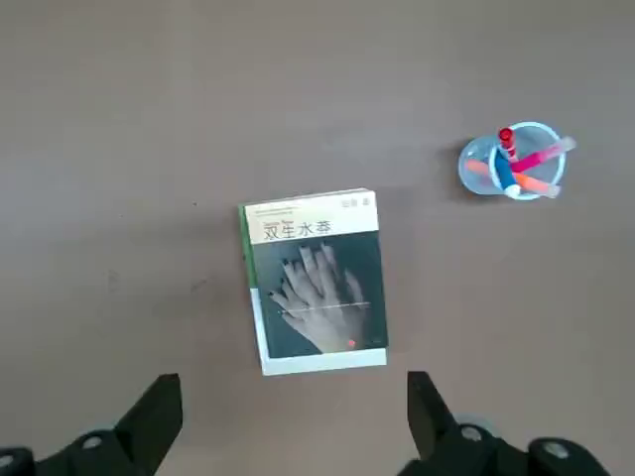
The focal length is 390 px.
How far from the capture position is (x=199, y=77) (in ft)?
1.691

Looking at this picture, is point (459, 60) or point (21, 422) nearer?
point (459, 60)

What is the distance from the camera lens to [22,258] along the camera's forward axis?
1.775 ft

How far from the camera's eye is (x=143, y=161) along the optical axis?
528 millimetres

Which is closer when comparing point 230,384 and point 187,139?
point 187,139

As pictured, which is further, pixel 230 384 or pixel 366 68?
pixel 230 384

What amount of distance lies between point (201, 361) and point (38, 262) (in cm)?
27.2

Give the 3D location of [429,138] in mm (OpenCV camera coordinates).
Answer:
(154, -142, 535)

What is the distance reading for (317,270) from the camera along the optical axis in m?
0.502

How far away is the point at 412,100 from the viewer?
527mm

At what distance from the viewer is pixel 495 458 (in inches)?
3.45

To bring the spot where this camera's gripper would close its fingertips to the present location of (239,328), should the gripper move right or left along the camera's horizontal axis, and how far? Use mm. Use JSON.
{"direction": "left", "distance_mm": 108}

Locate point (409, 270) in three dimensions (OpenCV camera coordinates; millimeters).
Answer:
(132, 45, 561)

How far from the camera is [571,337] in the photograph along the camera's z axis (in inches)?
22.77

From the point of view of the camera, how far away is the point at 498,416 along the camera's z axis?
1.944 ft

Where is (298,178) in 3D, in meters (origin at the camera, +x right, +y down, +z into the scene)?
(-0.029, -0.085, 0.539)

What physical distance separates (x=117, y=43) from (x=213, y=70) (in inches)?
5.17

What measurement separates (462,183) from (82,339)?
1.954 ft

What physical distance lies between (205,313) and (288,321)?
0.131 meters

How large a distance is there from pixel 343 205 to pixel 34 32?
0.466 meters

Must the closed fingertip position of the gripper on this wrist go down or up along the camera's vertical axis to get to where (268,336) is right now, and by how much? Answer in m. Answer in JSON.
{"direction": "down", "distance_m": 0.077}

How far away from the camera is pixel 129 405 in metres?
0.574

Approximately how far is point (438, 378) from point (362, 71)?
46.0cm

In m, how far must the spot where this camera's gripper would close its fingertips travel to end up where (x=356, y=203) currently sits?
0.346

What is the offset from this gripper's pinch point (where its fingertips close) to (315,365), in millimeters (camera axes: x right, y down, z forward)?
(3, 121, 379)
